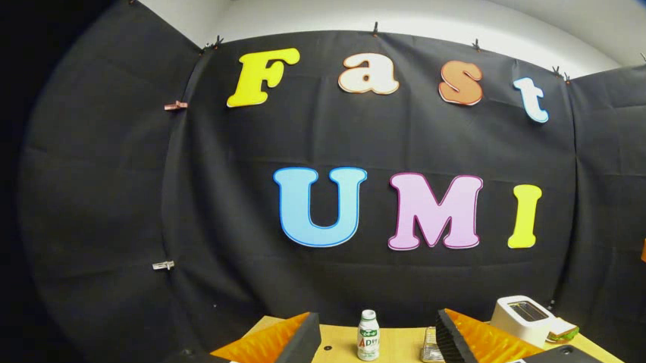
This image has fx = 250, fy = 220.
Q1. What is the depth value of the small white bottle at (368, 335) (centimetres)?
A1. Close to 50.9 cm.

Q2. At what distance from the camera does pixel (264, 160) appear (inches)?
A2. Around 35.0 in.

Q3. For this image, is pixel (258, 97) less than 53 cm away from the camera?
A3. no

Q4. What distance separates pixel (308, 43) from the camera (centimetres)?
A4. About 93.5 cm from the camera.

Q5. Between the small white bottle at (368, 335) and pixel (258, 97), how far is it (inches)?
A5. Roughly 39.6 in.

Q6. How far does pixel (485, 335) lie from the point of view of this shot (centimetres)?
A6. Estimated at 7.7 cm.

